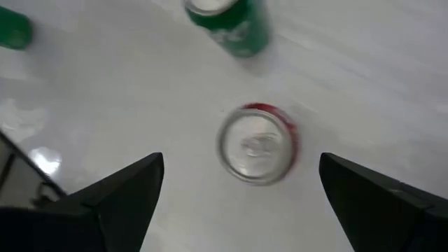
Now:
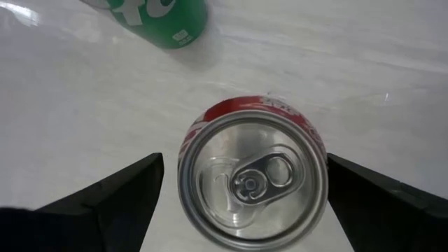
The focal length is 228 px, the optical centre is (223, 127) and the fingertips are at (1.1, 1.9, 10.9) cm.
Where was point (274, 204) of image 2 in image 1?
[262, 160]
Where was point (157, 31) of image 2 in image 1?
[231, 47]
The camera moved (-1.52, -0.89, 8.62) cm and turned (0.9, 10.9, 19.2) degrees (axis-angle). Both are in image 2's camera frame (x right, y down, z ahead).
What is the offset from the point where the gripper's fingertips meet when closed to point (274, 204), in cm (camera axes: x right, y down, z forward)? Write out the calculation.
Match in image 1: (262, 160)
Lens distortion: small
Corrected for the turn = (262, 160) rotated by (-0.9, -10.9, -19.2) degrees = (228, 156)
Shift in y = 156 - 204 = -48 px
Pixels from centre = 156 - 127 = 29 px
Depth = (focal length * move down - pixels from centre * move ahead) / shift = (228 * (-0.89) - 29 * 8.62) / (-48) = (-202.92 - 249.98) / (-48) = -452.9 / (-48) = 9.4 cm
Right of the camera = (x - centre x) * depth / focal length = (274 - 223) * 9.4 / 228 = 2.1 cm
Down from the camera = (y - centre y) * depth / focal length = (204 - 127) * 9.4 / 228 = 3.2 cm
From the fingertips = (right, down, depth) - fingertips = (2.1, 3.2, 9.4) - (1.1, 1.9, 10.9) = (1.0, 1.3, -1.5) cm
Would the fingertips close on that exact spot? yes
